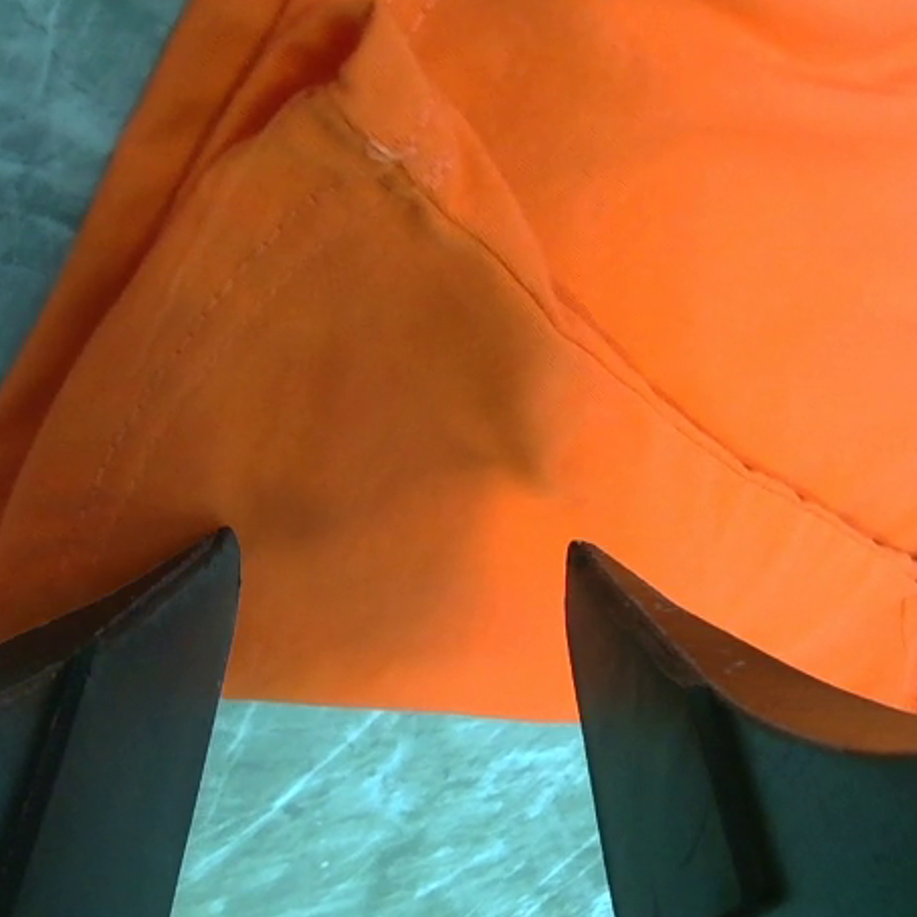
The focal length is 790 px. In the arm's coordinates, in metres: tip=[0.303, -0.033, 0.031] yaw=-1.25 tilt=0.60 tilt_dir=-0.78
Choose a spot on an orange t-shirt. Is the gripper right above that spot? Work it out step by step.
Orange t-shirt: pixel (463, 273)
Where the gripper would land: (355, 500)
Error right in the picture ≈ 0.022 m
Error up in the picture ≈ 0.045 m
Picture right, in the arm's axes = (cos(yaw), sin(yaw)) = (cos(-1.25), sin(-1.25)) = (0.315, -0.949)
Picture up, in the arm's axes = (-sin(yaw), cos(yaw)) = (0.949, 0.315)
Move = error right × picture right + error up × picture up = 0.022 × (0.315, -0.949) + 0.045 × (0.949, 0.315) = (0.050, -0.007) m
Target = tip + move = (0.303, -0.033) + (0.050, -0.007) = (0.353, -0.040) m
Distance to move = √(0.050² + (-0.007)²) = 0.050 m
Lined up (within 0.02 m)? 0.050 ≥ 0.02, so no
